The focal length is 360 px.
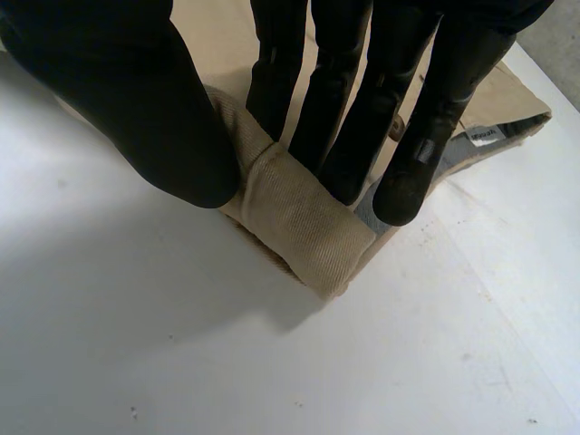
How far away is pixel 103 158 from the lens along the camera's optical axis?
5.11 inches

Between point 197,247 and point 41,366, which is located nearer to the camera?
point 41,366

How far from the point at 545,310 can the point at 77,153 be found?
10.58 inches

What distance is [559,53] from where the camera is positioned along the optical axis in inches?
22.52

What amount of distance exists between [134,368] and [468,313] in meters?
0.162

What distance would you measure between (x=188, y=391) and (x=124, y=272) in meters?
0.042

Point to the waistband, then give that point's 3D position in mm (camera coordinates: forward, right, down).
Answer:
(298, 217), at (114, 4, 1)

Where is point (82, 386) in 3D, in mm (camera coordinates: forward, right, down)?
(96, -55, 46)

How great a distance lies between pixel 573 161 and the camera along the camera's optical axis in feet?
1.334

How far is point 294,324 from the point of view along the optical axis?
0.134 meters

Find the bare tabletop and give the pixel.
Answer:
[180, 344]

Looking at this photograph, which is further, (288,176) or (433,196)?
(433,196)

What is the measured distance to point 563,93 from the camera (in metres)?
0.579

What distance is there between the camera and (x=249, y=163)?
110 millimetres

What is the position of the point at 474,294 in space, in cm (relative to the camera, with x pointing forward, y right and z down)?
(19.5, 10.3, 4.4)

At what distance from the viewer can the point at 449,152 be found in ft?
0.844

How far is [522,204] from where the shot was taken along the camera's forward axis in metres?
0.282

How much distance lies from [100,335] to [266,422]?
0.058 metres
